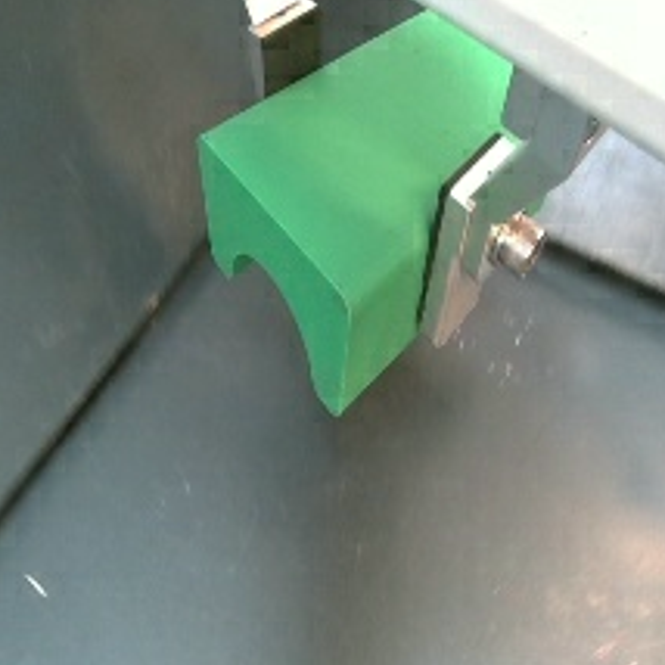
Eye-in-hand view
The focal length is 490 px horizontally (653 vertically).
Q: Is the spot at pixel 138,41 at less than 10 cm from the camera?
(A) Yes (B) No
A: (B)
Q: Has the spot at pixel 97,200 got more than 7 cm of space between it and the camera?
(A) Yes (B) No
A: (A)
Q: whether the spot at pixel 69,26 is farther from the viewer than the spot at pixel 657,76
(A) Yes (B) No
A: (A)
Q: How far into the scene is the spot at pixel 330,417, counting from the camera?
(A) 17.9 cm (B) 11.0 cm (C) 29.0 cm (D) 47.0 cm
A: (A)
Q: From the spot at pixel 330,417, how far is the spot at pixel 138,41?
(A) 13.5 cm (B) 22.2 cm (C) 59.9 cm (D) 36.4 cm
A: (A)
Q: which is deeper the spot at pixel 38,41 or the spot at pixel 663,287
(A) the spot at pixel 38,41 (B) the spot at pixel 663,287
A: (B)
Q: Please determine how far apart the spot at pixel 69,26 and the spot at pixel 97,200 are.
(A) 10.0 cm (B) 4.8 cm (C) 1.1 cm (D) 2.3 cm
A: (B)
